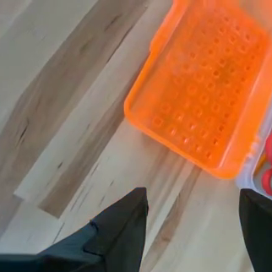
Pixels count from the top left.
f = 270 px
Please tell me if, in the camera image, the end effector must shift up or down to be aimed at the orange lid seen at x=209, y=84.
up
is the orange lid seen at x=209, y=84 on the gripper's right side
Return a boolean.
true
what's the forward distance to the orange lid seen at x=209, y=84 from the fingertips along the approach axis
I need it in cm. Round it. Just the number.
22
